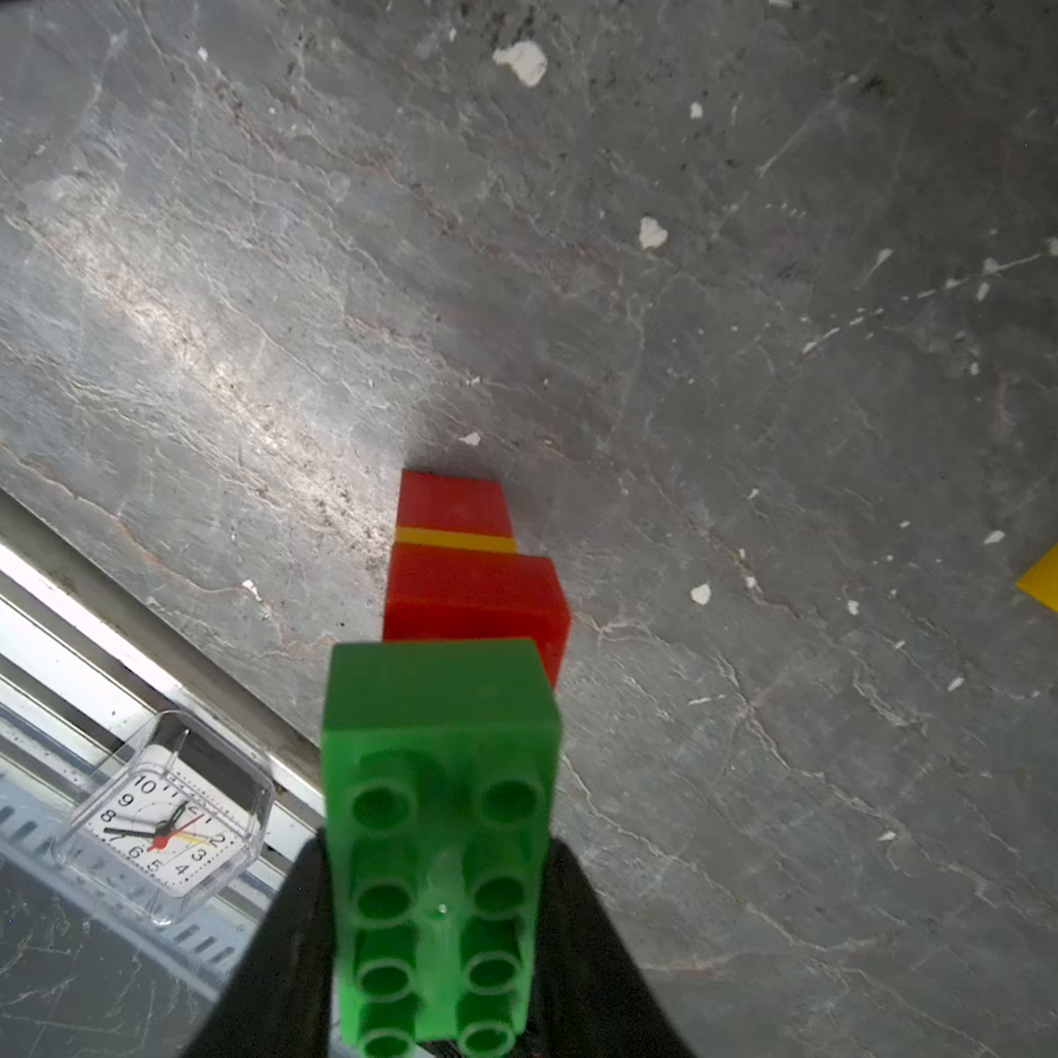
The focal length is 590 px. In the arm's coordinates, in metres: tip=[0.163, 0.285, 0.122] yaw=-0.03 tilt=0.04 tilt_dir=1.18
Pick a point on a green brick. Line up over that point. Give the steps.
Green brick: at (443, 722)
Spot straight below the gripper: (445, 870)
Gap right in the picture ≈ -0.001 m
Gap up in the picture ≈ 0.033 m
Picture right, in the arm's axes = (cos(yaw), sin(yaw)) = (cos(-0.03), sin(-0.03)) = (1.000, -0.030)
Picture up, in the arm's axes = (-sin(yaw), cos(yaw)) = (0.030, 1.000)
Move = gap right × picture right + gap up × picture up = -0.001 × (1.000, -0.030) + 0.033 × (0.030, 1.000) = (0.000, 0.033) m
New position = tip + move = (0.163, 0.285) + (0.000, 0.033) = (0.163, 0.318) m
Distance to move = √(0.000² + 0.033²) = 0.033 m
Lined up to begin with (within 0.02 m)? 0.033 ≥ 0.02, so no
